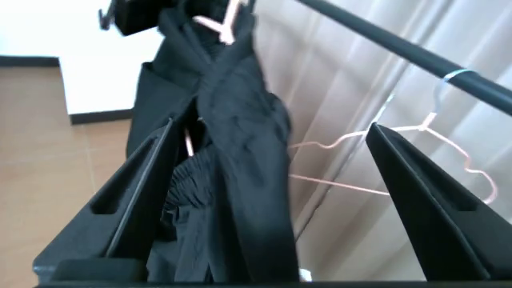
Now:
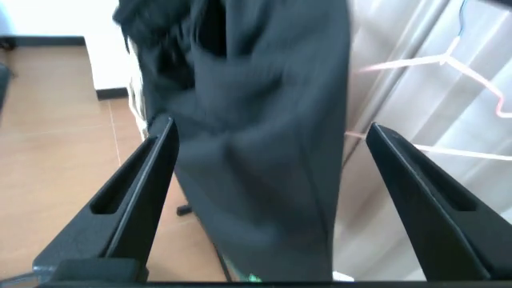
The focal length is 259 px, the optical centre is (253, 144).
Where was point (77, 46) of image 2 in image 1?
[50, 67]
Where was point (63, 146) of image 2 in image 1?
[32, 175]
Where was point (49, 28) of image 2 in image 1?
[20, 48]
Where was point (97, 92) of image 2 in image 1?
[70, 116]
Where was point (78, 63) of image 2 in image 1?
[51, 85]
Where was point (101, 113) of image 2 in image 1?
[75, 139]
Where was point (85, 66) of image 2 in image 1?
[58, 89]
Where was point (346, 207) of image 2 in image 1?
[327, 236]
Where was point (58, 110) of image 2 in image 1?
[27, 135]
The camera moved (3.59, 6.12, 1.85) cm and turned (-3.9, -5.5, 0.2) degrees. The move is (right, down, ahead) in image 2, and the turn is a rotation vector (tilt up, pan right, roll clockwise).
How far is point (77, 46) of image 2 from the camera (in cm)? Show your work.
Match in image 1: (50, 67)
Lens distortion: small
Without the rotation = (50, 67) rotated by (3.9, 5.5, -0.2) degrees = (83, 54)
Disparity in y = 54 - 46 = 8 px, too small to triangulate
Estimated depth ≈ 207.5 cm
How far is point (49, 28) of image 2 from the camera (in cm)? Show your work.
Match in image 1: (20, 48)
Lens distortion: small
Without the rotation = (20, 48) rotated by (3.9, 5.5, -0.2) degrees = (56, 36)
Disparity in y = 36 - 28 = 8 px, too small to triangulate
Estimated depth ≈ 186.1 cm
